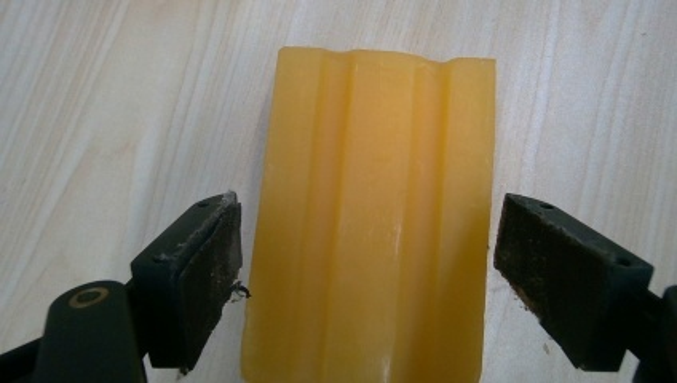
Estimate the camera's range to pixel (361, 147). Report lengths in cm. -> approx. 10.7 cm
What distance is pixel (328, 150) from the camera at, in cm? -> approx. 10.9 cm
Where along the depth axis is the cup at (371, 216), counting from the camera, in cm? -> approx. 10.5 cm
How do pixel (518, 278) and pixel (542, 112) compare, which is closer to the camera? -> pixel (518, 278)
